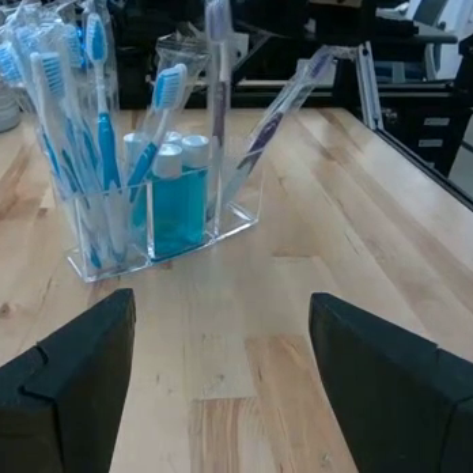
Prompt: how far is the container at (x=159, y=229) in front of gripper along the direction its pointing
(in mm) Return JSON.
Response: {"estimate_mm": 257}

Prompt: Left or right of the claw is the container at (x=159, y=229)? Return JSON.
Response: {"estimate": "left"}

